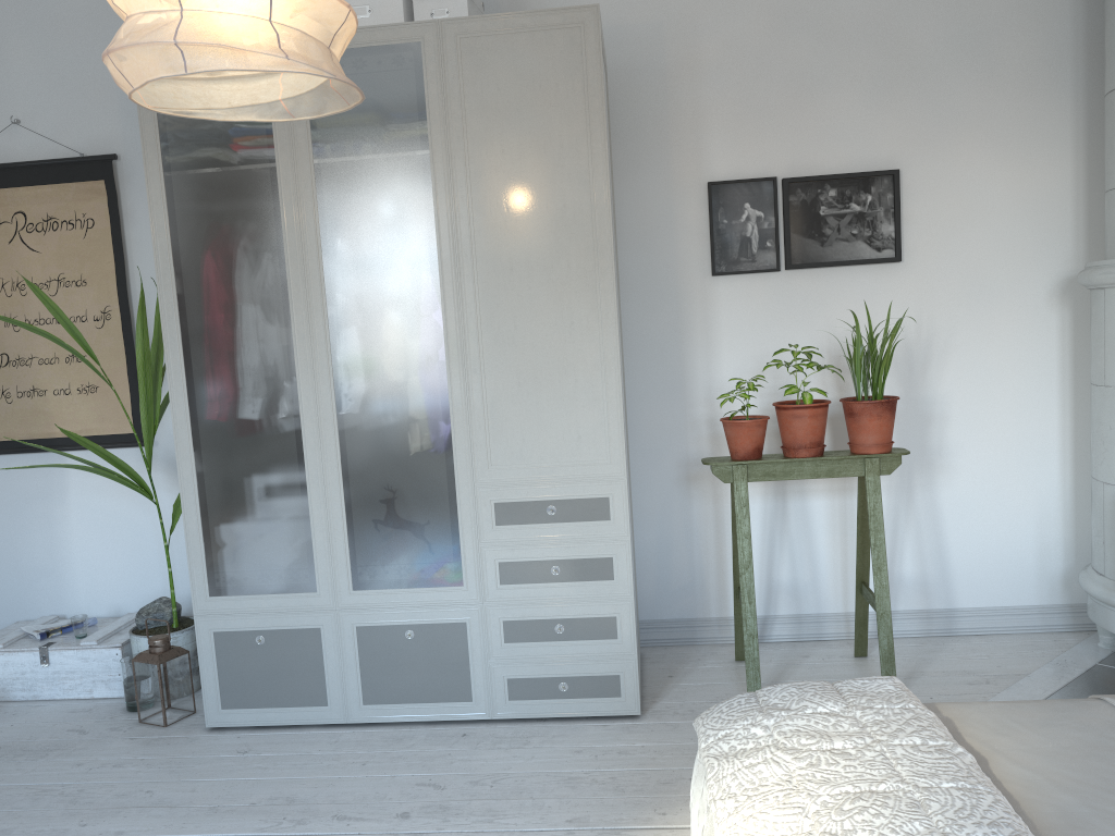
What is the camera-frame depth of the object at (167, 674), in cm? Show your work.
Edges: (167, 632), (167, 727)
Actual span parallel to the image plane ≈ 32.5 cm
Span in the image = 727 - 632 = 95 px
Focal length ≈ 970 px
Distance = focal length · actual span / span in the image = 970 · 32.5 / 95 = 331.8 cm
